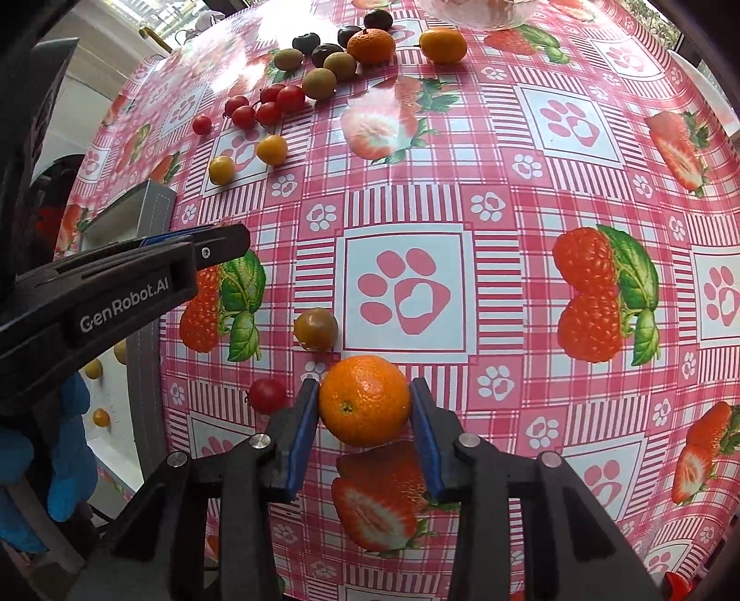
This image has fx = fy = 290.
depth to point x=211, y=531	17.4 cm
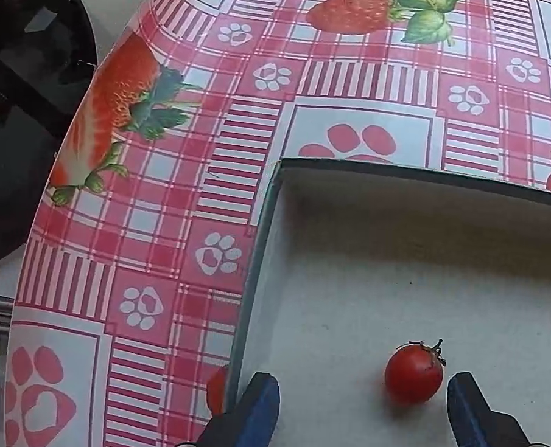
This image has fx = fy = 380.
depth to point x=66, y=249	14.1 cm
